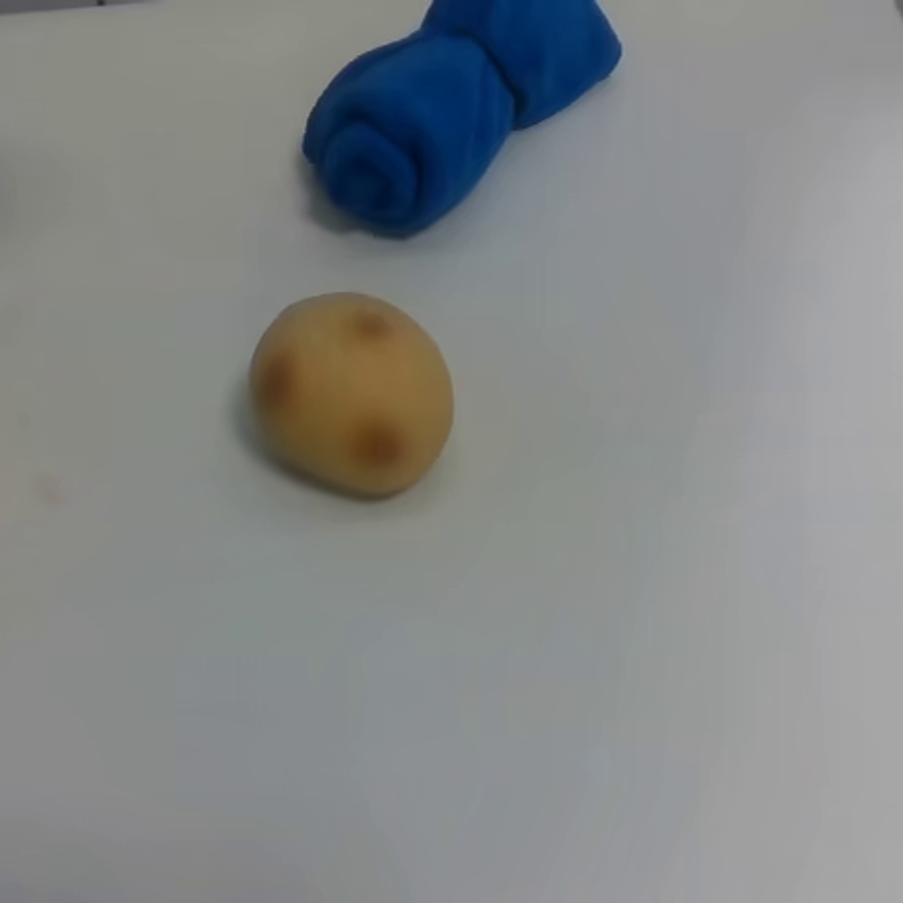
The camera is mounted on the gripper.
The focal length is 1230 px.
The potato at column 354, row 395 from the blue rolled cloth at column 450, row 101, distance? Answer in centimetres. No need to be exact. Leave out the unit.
15
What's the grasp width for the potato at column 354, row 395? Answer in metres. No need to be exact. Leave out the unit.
0.07
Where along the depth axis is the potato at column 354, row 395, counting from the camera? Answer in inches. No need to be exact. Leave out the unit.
16
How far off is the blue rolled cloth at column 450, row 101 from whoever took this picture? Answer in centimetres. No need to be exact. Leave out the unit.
49
